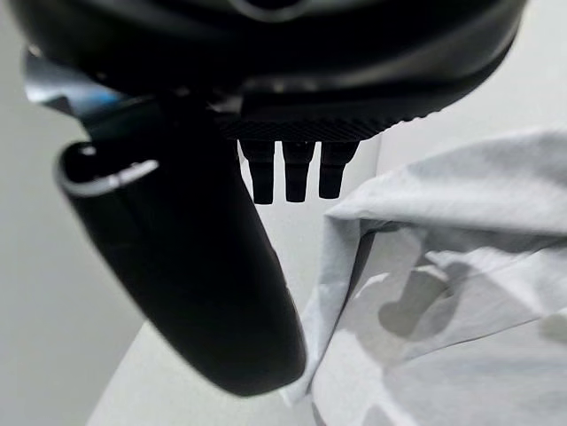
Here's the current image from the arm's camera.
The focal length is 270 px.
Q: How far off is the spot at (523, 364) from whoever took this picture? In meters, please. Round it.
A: Roughly 0.17 m
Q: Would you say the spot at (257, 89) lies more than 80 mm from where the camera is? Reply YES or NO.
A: NO
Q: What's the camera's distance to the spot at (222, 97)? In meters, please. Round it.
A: Roughly 0.05 m
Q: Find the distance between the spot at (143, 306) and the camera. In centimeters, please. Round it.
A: Roughly 6 cm
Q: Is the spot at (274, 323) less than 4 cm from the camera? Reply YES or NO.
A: NO
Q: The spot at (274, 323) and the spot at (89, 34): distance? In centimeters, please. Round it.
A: Roughly 7 cm
